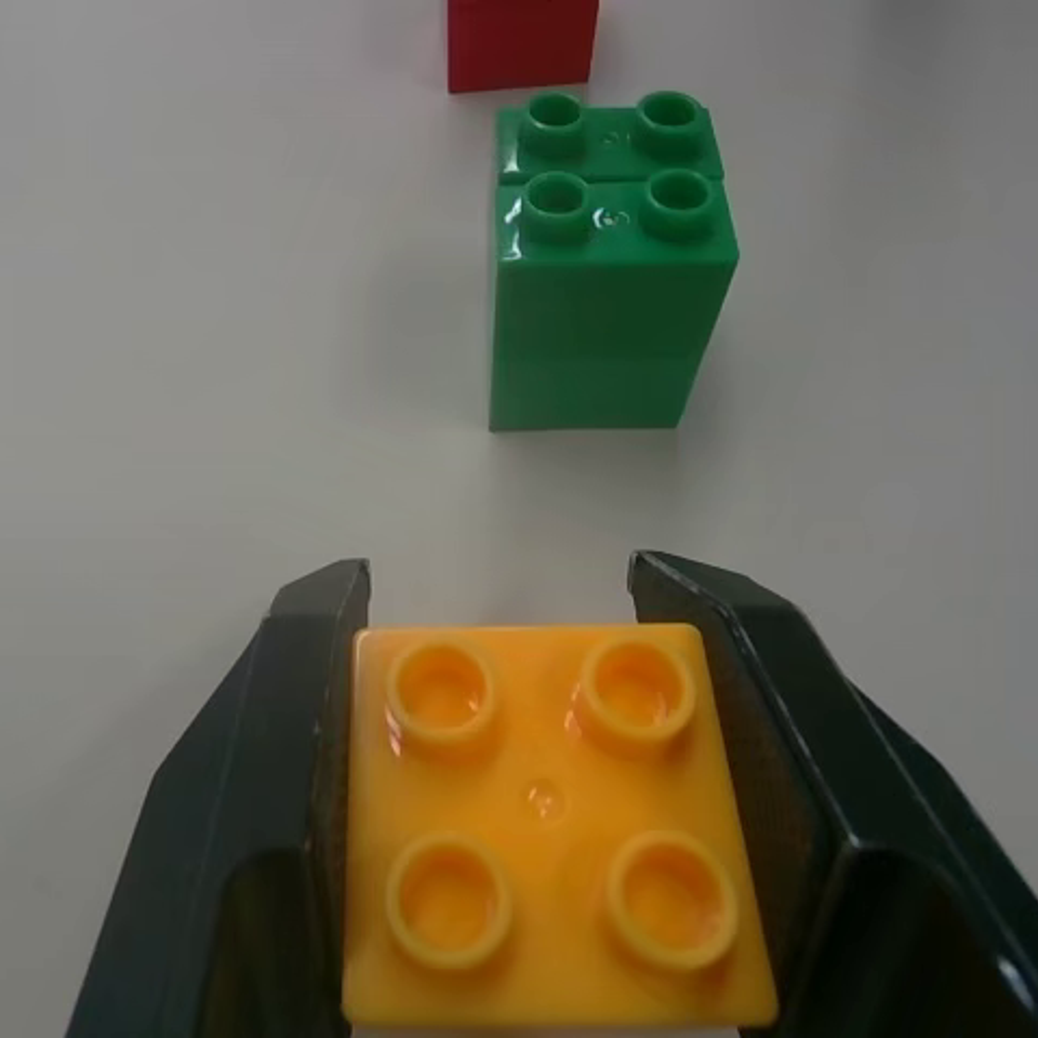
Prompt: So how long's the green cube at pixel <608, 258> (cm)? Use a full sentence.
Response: Physically, the green cube at pixel <608, 258> is about 4.6 centimeters in length.

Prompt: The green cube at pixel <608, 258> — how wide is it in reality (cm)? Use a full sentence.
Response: To fit around the green cube at pixel <608, 258>, the fingers should spread 3.0 centimeters.

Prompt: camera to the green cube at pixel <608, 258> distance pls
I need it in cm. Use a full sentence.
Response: From where the picture was taken, the green cube at pixel <608, 258> is about 10.5 centimeters away.

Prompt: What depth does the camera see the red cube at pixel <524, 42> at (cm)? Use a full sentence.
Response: The camera is separated from the red cube at pixel <524, 42> by 17.2 centimeters.

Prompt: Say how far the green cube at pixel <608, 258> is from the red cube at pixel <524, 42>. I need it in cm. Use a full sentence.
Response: From the green cube at pixel <608, 258> to the red cube at pixel <524, 42> it is 9.3 centimeters.

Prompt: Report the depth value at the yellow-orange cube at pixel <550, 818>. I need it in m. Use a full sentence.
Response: From the lens, the yellow-orange cube at pixel <550, 818> is about 0.070 meters away.

